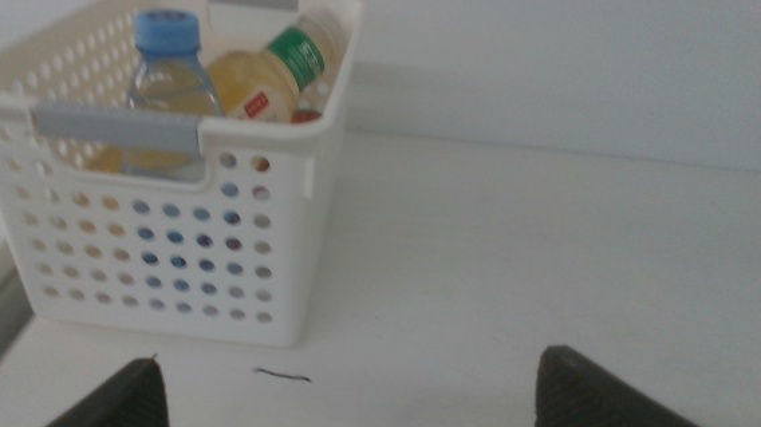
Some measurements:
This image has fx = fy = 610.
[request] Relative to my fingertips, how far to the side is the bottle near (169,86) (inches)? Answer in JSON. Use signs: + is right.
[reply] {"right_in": -3.5}
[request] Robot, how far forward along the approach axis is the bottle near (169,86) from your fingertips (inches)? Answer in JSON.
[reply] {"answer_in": 8.7}
